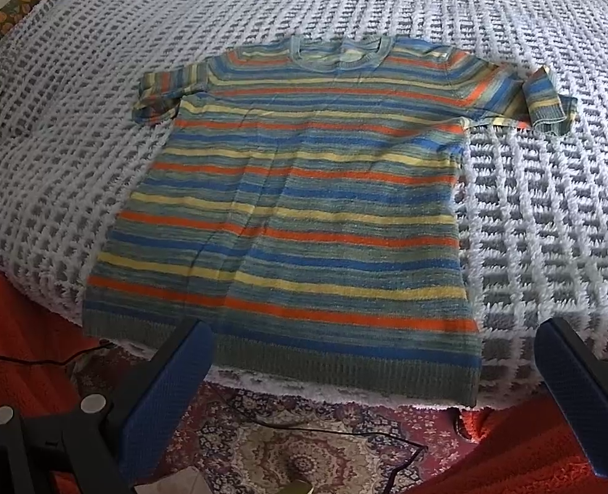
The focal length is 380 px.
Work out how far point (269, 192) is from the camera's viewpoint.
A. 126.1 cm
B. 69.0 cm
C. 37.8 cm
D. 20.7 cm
C
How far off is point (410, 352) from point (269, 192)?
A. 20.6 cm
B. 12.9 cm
A
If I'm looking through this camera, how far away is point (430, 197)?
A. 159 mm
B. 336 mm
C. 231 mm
B
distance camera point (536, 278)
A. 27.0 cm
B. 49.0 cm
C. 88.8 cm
A
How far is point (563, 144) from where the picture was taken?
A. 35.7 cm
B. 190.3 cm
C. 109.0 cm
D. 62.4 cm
A
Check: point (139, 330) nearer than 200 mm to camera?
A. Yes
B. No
B
